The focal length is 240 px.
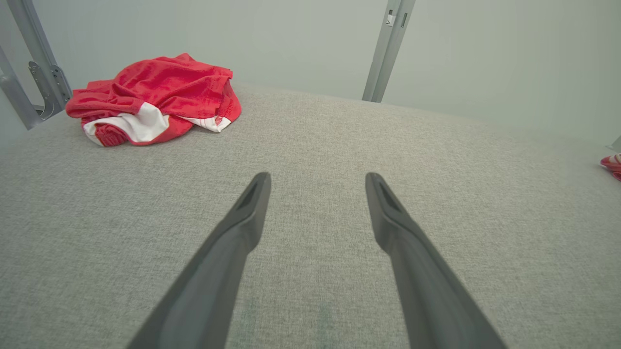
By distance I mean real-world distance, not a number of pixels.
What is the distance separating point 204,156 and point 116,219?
93 mm

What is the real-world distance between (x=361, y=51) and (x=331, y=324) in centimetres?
69.3

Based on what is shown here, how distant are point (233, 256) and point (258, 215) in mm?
18

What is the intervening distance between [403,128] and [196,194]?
0.959 ft

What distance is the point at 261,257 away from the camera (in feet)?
0.571

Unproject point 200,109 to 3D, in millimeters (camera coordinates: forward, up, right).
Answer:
(275, 68, -127)

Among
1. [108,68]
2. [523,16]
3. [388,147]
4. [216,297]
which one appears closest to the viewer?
[216,297]

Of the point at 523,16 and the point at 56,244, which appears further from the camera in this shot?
the point at 523,16

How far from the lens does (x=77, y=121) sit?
27.5 cm

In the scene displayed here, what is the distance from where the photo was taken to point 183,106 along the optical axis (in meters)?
0.275

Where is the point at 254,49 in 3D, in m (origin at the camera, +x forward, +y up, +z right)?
(0.671, 0.337, -0.156)

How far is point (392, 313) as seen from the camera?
159 millimetres

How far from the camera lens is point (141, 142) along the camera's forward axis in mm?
244

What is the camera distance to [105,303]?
0.460 feet

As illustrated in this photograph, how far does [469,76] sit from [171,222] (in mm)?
868

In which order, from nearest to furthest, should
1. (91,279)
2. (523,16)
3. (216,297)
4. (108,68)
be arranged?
(216,297) < (91,279) < (523,16) < (108,68)

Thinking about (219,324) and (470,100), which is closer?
(219,324)

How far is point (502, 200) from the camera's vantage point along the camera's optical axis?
0.251 m

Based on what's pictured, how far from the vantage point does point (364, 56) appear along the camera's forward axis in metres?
0.683

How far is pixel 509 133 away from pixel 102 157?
23.51 inches

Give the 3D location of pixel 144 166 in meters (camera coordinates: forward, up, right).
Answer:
(0.225, 0.001, -0.159)

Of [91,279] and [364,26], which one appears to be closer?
[91,279]

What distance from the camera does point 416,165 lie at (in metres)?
0.280
